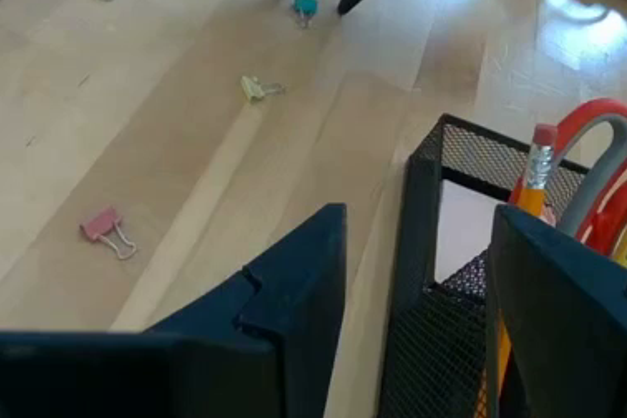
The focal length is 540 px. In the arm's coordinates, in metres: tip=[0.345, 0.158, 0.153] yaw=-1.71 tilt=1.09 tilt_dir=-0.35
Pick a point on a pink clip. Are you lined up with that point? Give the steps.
Pink clip: at (102, 229)
Where the gripper would land if lowered vertically: (259, 410)
Gap right in the picture ≈ -0.082 m
Gap up in the picture ≈ 0.067 m
Picture right, in the arm's axes = (cos(yaw), sin(yaw)) = (cos(-1.71), sin(-1.71)) = (-0.139, -0.990)
Picture up, in the arm's axes = (-sin(yaw), cos(yaw)) = (0.990, -0.139)
Move = gap right × picture right + gap up × picture up = -0.082 × (-0.139, -0.990) + 0.067 × (0.990, -0.139) = (0.078, 0.072) m
Target = tip + move = (0.345, 0.158) + (0.078, 0.072) = (0.423, 0.230) m
Distance to move = √(0.078² + 0.072²) = 0.106 m
Lined up (within 0.02 m)? 0.106 ≥ 0.02, so no
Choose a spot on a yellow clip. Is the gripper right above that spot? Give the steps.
Yellow clip: at (257, 88)
Where the gripper would land if lowered vertically: (259, 410)
Gap right in the picture ≈ -0.026 m
Gap up in the picture ≈ 0.173 m
Picture right, in the arm's axes = (cos(yaw), sin(yaw)) = (cos(-1.71), sin(-1.71)) = (-0.139, -0.990)
Picture up, in the arm's axes = (-sin(yaw), cos(yaw)) = (0.990, -0.139)
Move = gap right × picture right + gap up × picture up = -0.026 × (-0.139, -0.990) + 0.173 × (0.990, -0.139) = (0.175, 0.002) m
Target = tip + move = (0.345, 0.158) + (0.175, 0.002) = (0.520, 0.160) m
Distance to move = √(0.175² + 0.002²) = 0.175 m
Lined up (within 0.02 m)? 0.175 ≥ 0.02, so no
